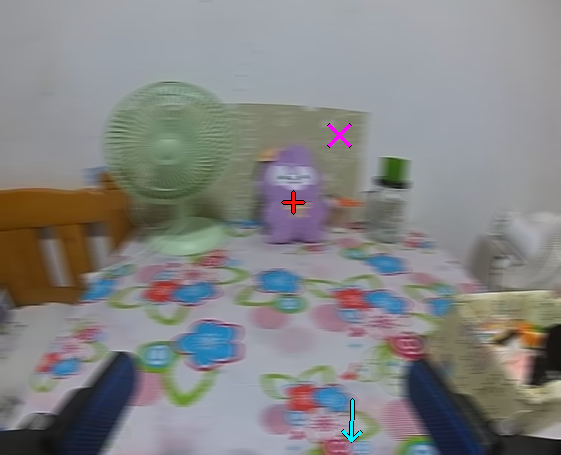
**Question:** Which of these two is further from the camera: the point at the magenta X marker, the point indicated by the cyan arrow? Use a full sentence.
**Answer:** Between the point indicated by the cyan arrow and the point at the magenta X marker, the one that lies farther from the camera is the point at the magenta X marker.

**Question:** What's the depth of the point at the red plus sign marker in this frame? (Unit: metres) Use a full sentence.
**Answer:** The point at the red plus sign marker sits 0.662 m from the camera.

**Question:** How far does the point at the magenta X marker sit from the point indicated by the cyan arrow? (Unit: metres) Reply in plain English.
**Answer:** Straight-line distance, the point indicated by the cyan arrow to the point at the magenta X marker: 0.665 m.

